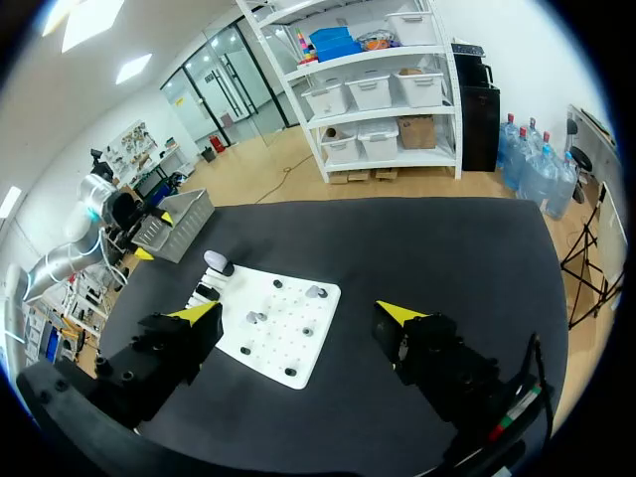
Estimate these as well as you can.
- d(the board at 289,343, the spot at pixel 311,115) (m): 1.832
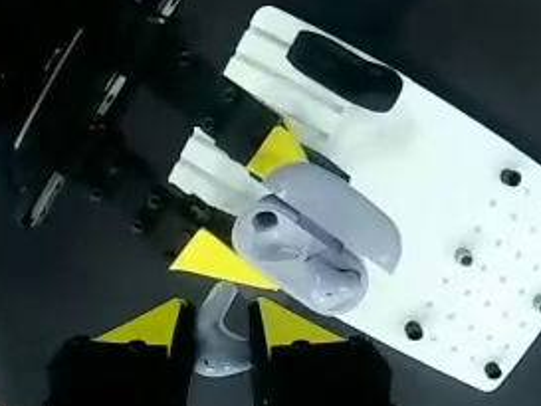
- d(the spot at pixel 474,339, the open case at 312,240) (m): 0.212
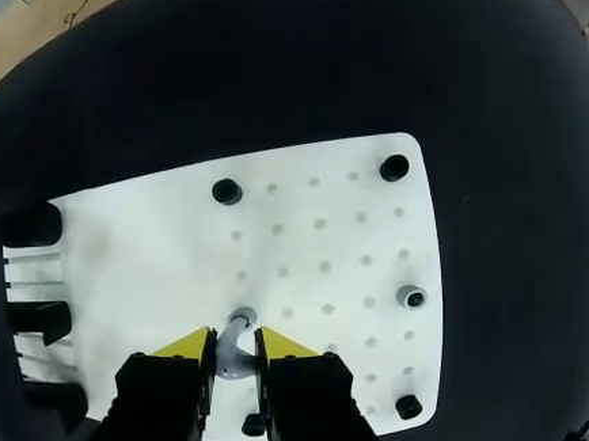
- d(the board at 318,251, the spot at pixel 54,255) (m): 0.163
